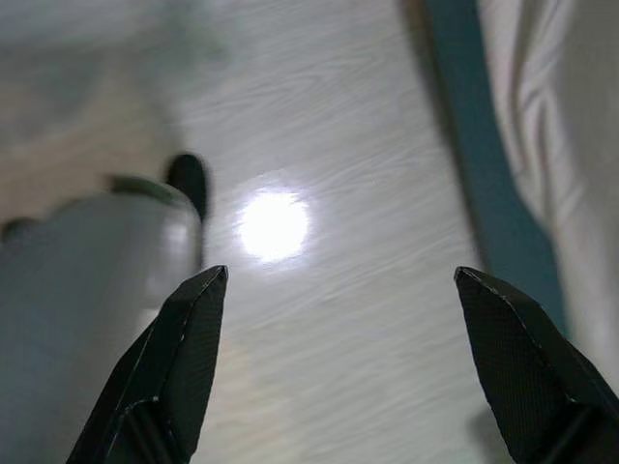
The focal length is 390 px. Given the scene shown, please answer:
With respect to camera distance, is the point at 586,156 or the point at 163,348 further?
the point at 586,156

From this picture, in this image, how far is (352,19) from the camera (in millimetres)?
567

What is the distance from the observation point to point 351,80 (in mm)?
583

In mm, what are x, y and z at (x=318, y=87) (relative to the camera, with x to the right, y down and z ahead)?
(14, -207, 578)

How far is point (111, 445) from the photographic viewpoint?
0.062m

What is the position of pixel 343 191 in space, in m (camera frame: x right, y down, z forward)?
(0.055, -0.057, 0.621)

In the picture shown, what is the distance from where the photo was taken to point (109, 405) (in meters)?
0.066

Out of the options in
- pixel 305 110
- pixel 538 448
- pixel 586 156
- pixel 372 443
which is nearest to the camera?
pixel 538 448

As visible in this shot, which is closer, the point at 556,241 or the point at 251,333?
the point at 556,241

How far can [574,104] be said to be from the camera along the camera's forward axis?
0.305 meters

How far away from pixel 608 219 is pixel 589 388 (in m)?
0.311

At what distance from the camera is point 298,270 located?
0.639 meters

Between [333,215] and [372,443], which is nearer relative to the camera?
[333,215]

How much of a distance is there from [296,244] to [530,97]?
0.393m

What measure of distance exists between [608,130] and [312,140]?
1.250 feet

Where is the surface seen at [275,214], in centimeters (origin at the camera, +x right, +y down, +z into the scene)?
(-5.4, -2.1, 61.9)

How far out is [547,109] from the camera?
0.324 metres

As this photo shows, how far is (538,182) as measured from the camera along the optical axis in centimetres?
35.5

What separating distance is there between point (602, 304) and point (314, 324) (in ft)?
1.383

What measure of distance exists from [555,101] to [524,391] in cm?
31.7

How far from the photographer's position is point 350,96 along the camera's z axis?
1.926ft

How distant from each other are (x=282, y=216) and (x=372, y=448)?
530mm

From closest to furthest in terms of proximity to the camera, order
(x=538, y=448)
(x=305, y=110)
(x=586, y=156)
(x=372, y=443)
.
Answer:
(x=538, y=448)
(x=586, y=156)
(x=305, y=110)
(x=372, y=443)
